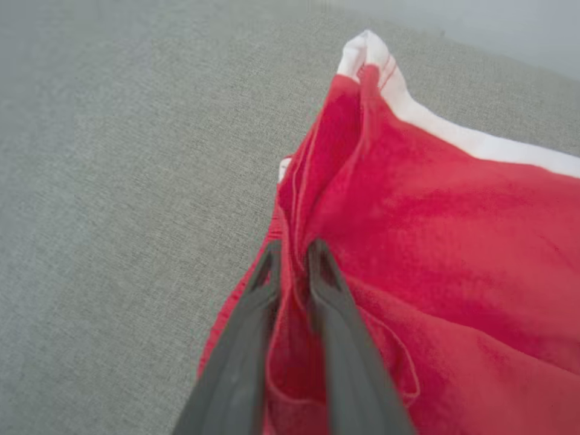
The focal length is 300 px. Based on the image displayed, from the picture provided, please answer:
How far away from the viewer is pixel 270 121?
19.2 cm

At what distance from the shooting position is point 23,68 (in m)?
0.245

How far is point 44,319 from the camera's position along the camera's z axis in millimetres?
161

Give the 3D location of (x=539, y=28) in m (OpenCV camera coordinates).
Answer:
(0.253, -0.193, 0.288)

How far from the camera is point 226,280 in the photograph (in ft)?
0.507

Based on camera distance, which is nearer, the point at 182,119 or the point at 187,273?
the point at 187,273

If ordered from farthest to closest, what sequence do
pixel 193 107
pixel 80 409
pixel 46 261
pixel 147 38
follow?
pixel 147 38 > pixel 193 107 > pixel 46 261 > pixel 80 409

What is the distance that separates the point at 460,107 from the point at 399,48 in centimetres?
6.7

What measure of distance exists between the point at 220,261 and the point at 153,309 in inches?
1.67

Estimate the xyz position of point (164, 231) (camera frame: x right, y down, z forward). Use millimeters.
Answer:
(-70, 8, 170)

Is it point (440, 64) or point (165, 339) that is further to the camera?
point (440, 64)

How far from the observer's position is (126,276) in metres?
0.163

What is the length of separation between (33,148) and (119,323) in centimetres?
14.2

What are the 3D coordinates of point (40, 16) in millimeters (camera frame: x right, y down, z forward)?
(-223, -181, 278)

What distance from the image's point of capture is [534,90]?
0.193m

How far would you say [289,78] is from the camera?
209mm

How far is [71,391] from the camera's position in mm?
146

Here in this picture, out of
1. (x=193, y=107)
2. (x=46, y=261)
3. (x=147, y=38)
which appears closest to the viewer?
(x=46, y=261)

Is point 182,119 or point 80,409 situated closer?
point 80,409

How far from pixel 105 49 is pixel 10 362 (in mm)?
224

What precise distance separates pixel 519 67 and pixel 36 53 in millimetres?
372

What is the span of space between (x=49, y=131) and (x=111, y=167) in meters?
0.063

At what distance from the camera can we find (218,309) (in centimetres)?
14.9
